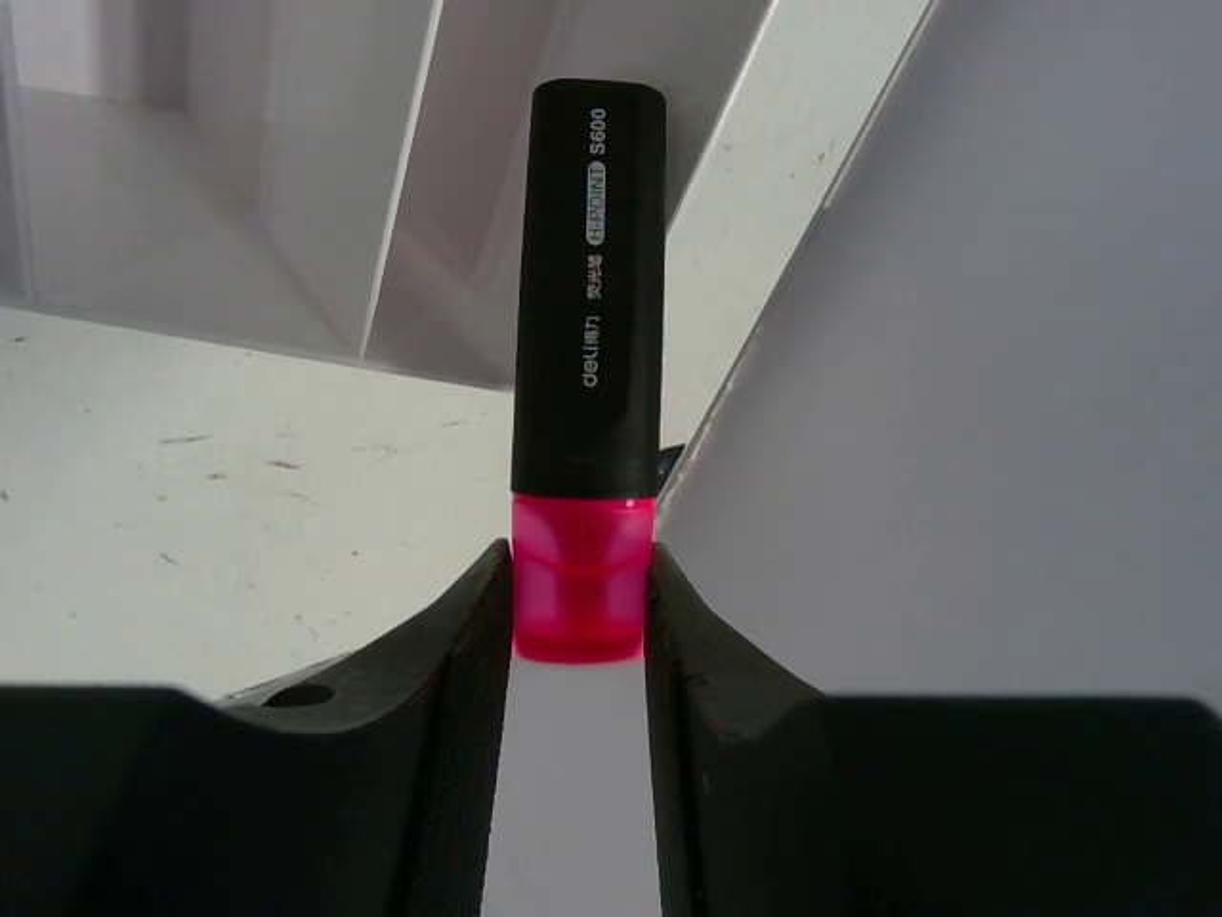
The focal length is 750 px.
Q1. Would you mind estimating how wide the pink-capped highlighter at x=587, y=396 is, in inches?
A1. 1.0in

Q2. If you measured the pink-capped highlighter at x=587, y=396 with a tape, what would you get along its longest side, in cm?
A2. 10.4cm

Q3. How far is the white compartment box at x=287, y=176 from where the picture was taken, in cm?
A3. 16.1cm

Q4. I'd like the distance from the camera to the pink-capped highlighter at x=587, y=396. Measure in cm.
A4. 13.4cm

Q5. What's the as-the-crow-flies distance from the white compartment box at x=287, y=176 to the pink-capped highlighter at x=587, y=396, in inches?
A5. 3.4in

